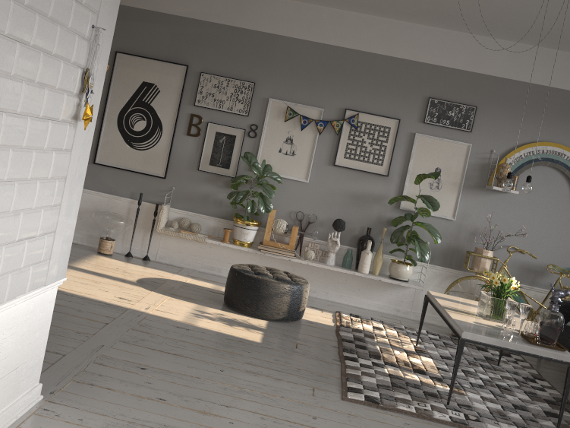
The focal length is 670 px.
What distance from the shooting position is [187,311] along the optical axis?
17.8 ft

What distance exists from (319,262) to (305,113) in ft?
5.10

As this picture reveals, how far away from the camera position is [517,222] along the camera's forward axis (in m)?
7.00

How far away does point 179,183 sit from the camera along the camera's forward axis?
716cm

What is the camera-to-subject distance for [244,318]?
558 centimetres

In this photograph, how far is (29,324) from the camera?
291 cm

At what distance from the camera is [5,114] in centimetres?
221

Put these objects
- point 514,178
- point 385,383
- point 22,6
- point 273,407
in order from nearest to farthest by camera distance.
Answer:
point 22,6, point 273,407, point 385,383, point 514,178

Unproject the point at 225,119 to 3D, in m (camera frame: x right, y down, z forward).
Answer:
(-0.64, -1.00, 7.09)

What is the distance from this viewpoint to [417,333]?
639cm

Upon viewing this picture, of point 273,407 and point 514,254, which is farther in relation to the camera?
point 514,254

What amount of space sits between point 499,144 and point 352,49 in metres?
1.80

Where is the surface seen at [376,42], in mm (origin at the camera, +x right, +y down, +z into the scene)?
(948, -1786, 6946)

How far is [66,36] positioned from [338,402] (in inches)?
104

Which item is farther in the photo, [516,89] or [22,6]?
[516,89]

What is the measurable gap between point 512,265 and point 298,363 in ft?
10.7

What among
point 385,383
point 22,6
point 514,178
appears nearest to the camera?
point 22,6

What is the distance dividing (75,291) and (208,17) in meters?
3.32

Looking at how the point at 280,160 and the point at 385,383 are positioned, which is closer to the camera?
the point at 385,383

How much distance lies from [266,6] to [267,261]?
2690 mm

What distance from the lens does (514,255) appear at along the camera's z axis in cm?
703

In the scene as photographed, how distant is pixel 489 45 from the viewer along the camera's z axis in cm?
689

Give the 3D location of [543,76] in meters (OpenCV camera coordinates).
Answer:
(2.62, -1.40, 6.88)
